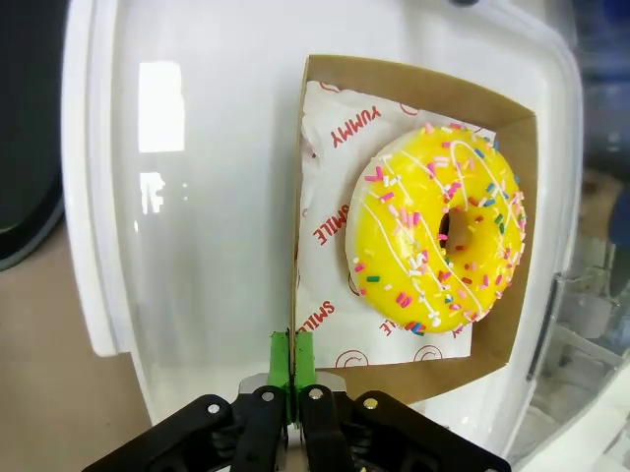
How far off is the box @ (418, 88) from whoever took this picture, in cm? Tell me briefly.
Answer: The camera is separated from the box @ (418, 88) by 13.1 centimeters.
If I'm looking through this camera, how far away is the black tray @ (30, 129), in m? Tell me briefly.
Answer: From the viewpoint of this photo, the black tray @ (30, 129) is 0.109 meters away.
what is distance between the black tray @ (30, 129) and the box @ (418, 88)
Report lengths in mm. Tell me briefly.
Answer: The vector from the black tray @ (30, 129) to the box @ (418, 88) has a length of 164 millimeters.
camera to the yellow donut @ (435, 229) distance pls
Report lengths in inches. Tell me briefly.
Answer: Relative to the camera, the yellow donut @ (435, 229) sits at a depth of 4.9 inches.
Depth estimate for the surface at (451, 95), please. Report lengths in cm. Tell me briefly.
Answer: The distance between the lens and the surface at (451, 95) is 13.4 centimeters.
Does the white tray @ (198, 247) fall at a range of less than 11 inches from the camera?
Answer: Yes.
